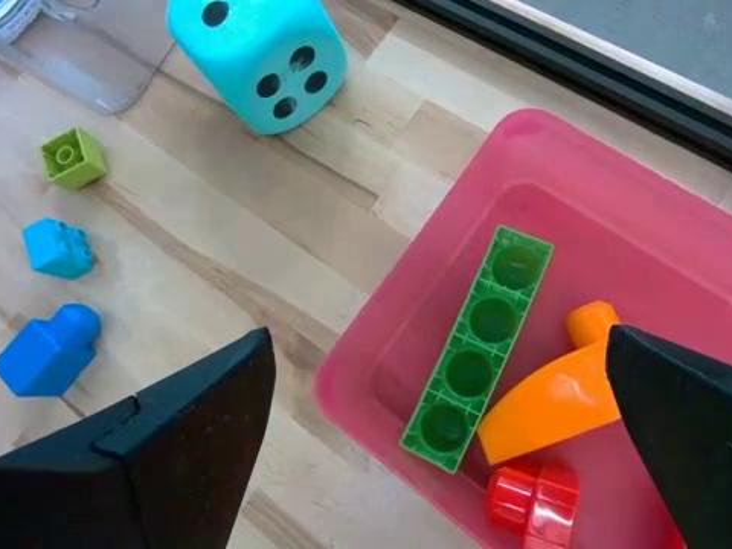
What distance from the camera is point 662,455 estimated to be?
84 millimetres

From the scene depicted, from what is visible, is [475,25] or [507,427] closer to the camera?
[507,427]

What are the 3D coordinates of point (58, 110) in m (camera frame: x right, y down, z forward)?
(-0.240, -0.129, 0.405)

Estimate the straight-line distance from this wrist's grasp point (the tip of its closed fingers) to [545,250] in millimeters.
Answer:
163

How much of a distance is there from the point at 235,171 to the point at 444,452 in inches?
9.22

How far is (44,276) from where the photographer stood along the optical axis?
373mm

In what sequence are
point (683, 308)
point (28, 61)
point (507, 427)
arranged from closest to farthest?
1. point (507, 427)
2. point (683, 308)
3. point (28, 61)

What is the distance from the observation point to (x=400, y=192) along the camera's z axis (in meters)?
0.323

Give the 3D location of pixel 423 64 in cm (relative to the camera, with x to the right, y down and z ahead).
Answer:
(4.0, -14.5, 34.0)

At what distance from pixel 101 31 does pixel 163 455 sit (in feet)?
1.477

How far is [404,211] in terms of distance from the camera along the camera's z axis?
0.319m

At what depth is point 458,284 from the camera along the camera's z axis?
303 mm

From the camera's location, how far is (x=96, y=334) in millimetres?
350

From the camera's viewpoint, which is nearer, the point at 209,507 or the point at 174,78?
the point at 209,507

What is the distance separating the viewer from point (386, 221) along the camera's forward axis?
1.052 ft

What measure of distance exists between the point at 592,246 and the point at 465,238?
0.076 metres

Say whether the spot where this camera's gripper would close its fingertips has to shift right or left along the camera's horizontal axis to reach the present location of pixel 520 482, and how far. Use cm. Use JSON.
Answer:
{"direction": "right", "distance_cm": 5.0}

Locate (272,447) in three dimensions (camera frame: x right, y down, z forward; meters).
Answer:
(-0.056, 0.105, 0.306)

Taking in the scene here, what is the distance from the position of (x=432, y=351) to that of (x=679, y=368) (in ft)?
0.725

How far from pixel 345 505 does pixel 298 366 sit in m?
0.086

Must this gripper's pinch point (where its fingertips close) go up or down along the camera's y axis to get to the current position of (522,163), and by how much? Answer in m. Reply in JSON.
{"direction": "up", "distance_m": 0.087}

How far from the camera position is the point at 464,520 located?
0.252 meters

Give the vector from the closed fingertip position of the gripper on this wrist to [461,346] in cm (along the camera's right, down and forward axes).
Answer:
(3.0, 2.0, 14.7)

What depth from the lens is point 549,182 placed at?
29.7 cm

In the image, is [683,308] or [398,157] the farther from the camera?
[398,157]

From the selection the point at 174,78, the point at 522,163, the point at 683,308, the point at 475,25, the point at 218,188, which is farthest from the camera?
the point at 174,78

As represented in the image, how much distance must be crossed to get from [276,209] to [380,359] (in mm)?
124
